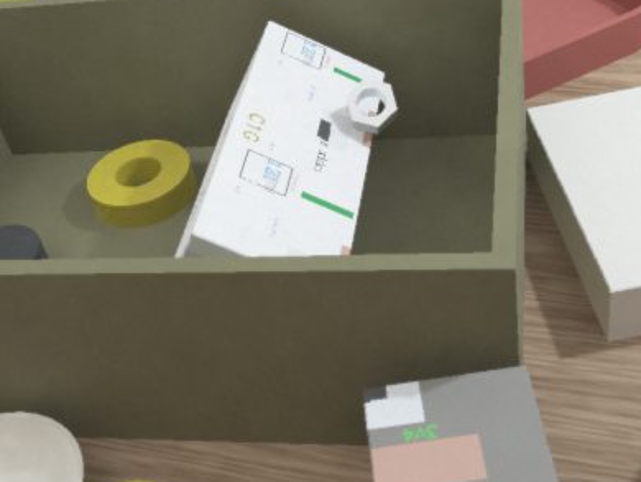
| sensor-to-nut seen at column 372, row 91 distance | 56.4 cm |
| the spot at pixel column 32, row 12 camera distance | 64.9 cm |
| camera range to the spot at pixel column 484, row 408 | 40.8 cm |
| distance camera to the spot at pixel column 602, row 40 | 68.7 cm |
| the spot at pixel column 145, row 379 z-depth | 48.1 cm |
| dist the spot at pixel column 442, row 448 to the nut seen at column 372, row 91 | 23.7 cm |
| farther object (the spot at pixel column 469, row 32 | the spot at pixel column 442, row 448) | the spot at pixel column 469, row 32 |
| distance camera to the spot at pixel column 286, row 124 | 54.7 cm |
